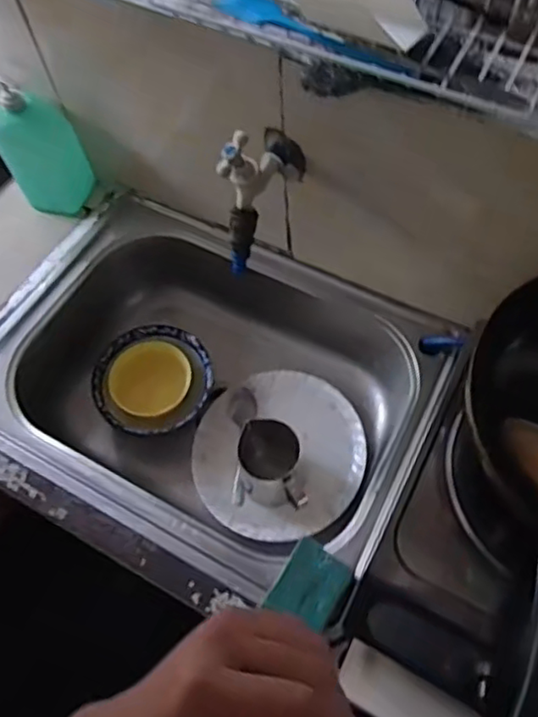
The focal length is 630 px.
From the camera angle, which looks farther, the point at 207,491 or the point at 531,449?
the point at 207,491

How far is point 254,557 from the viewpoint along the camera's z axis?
75.6 centimetres

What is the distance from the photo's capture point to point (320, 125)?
2.713 feet

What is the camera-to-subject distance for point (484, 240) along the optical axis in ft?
2.40

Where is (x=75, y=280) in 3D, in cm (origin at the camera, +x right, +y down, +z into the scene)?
(-28.5, -11.8, 93.6)

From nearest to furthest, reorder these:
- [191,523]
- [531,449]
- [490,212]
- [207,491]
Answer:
[531,449]
[490,212]
[191,523]
[207,491]

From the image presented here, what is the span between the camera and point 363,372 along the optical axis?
0.97 m

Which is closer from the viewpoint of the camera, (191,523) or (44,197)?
(191,523)

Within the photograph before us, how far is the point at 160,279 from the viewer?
1.02 m

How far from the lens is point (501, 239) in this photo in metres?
0.72

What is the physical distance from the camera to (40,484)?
795 mm

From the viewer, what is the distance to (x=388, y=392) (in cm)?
93.7

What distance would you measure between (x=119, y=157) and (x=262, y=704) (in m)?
0.86

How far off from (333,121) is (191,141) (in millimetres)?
267

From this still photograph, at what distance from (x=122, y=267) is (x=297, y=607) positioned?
1.867ft

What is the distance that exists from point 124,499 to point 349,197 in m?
0.51

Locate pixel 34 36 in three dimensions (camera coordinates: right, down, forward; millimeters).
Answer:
(-304, -418, 785)

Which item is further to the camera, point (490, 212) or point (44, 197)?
point (44, 197)

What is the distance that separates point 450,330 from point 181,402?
0.40 meters

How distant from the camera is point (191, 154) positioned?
3.281 feet

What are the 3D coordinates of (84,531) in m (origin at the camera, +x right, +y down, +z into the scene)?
(-0.214, 0.198, 0.776)

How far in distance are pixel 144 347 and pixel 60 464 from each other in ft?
0.72

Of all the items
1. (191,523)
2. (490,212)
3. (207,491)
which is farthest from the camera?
(207,491)
